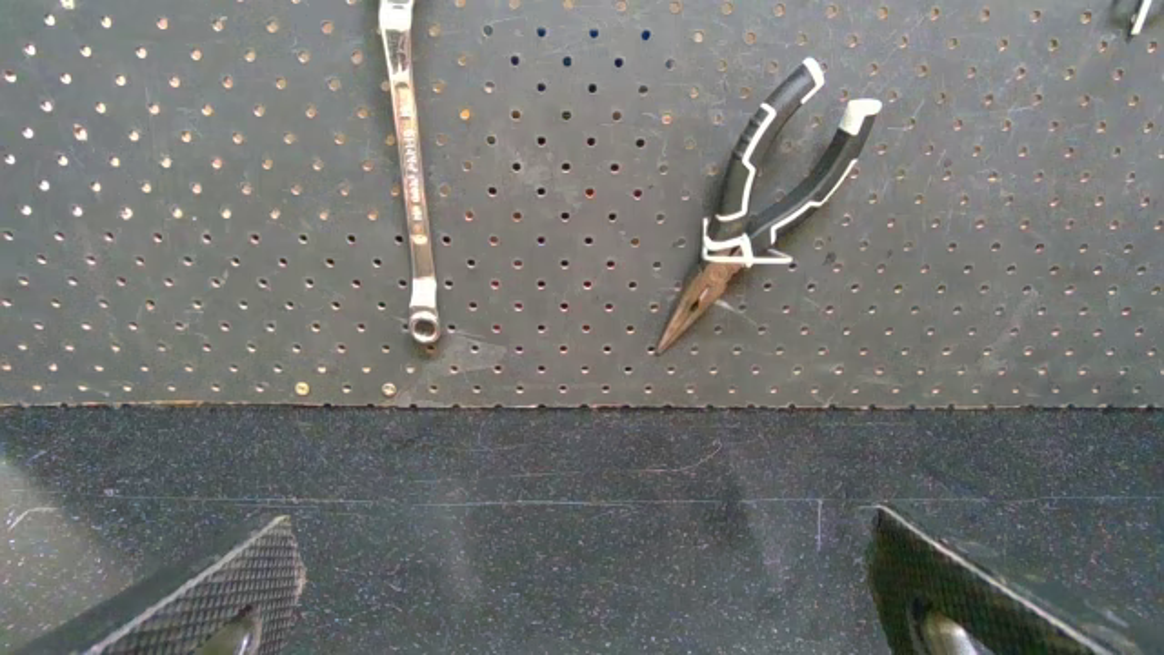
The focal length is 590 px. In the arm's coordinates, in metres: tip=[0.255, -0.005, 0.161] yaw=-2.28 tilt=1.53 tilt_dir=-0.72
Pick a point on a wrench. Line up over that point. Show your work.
Wrench: at (417, 182)
Spot straight below the gripper: below the image
Gap right in the image ≈ -0.093 m
Gap up in the image ≈ 0.231 m
Image right, in the arm's axes = (cos(yaw), sin(yaw)) = (cos(-2.28), sin(-2.28)) = (-0.651, -0.759)
Image up, in the arm's axes = (-sin(yaw), cos(yaw)) = (0.759, -0.651)
Move = gap right × image right + gap up × image up = -0.093 × (-0.651, -0.759) + 0.231 × (0.759, -0.651) = (0.236, -0.080) m
Goal = tip + move = (0.255, -0.005) + (0.236, -0.080) = (0.491, -0.085) m
Length of the move = √(0.236² + (-0.080)²) = 0.249 m
Lined up to begin with (within 0.02 m)? 0.249 ≥ 0.02, so no
